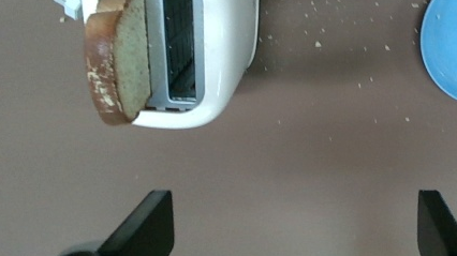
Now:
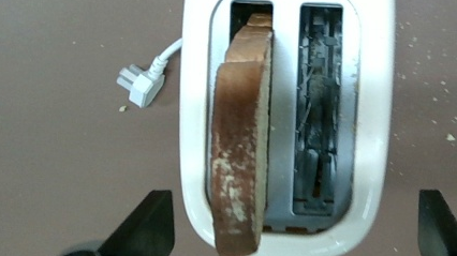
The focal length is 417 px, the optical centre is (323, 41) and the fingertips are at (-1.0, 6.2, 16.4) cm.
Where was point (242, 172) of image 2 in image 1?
[106, 79]
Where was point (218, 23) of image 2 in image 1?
out of view
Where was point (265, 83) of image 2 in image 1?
[132, 20]
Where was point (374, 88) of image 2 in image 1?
[214, 21]
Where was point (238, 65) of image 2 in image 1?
[101, 15]
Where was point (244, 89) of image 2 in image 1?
[103, 31]
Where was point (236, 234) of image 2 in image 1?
[110, 112]
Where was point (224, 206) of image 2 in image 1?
[98, 97]
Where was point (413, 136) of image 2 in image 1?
[290, 43]
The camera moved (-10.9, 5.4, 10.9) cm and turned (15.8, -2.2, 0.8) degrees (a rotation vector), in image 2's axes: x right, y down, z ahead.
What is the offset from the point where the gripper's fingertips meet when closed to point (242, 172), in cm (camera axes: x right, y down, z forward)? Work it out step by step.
Match in image 1: (106, 79)
Lens distortion: small
With the camera's turn undone = (106, 79) rotated by (-15.8, 2.2, -0.8) degrees = (114, 202)
Disparity in x = 114 - 242 = -128 px
Pixels from centre = 114 - 323 = -209 px
Depth = (focal length * move right - pixels from centre * move ahead) / disparity = (417 * (-10.9) - (-209) * 10.9) / (-128) = (-4545.3 - (-2278.1)) / (-128) = -2267.2 / (-128) = 17.7 cm
Right of the camera = (x - centre x) * depth / focal length = (242 - 323) * 17.7 / 417 = -3.4 cm
Down from the camera = (y - centre y) * depth / focal length = (172 - 41) * 17.7 / 417 = 5.6 cm
From the fingertips = (right, down, depth) - fingertips = (-3.4, 5.6, 17.7) - (-1.0, 6.2, 16.4) = (-2.4, -0.6, 1.3) cm
Between the fingers? maybe
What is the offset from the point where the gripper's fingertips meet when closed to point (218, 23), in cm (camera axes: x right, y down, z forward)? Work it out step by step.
Match in image 1: out of view, so can't triangulate
Estimated depth: about 24.8 cm
Right of the camera = (x - centre x) * depth / focal length = (218 - 323) * 24.8 / 417 = -6.2 cm
Down from the camera = (y - centre y) * depth / focal length = (23 - 41) * 24.8 / 417 = -1.1 cm
From the fingertips = (right, down, depth) - fingertips = (-6.2, -1.1, 24.8) - (-1.0, 6.2, 16.4) = (-5.2, -7.3, 8.4) cm
Between the fingers? no
